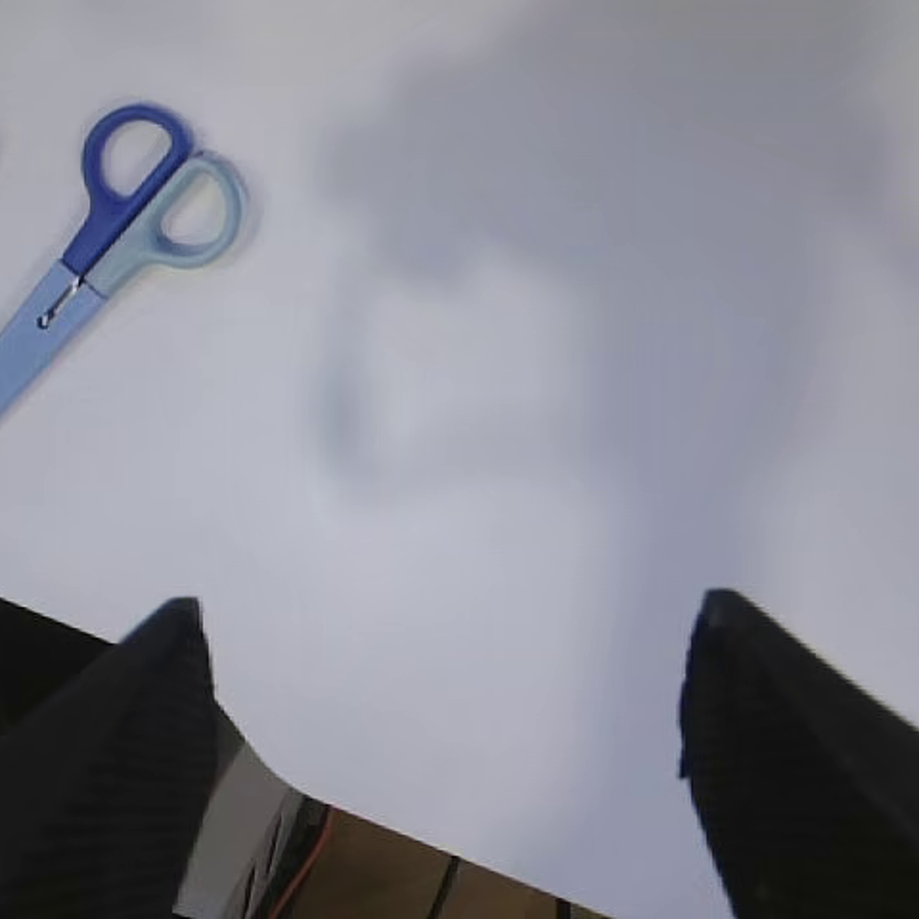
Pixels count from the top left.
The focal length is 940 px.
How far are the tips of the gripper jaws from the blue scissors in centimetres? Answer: approx. 21.0cm
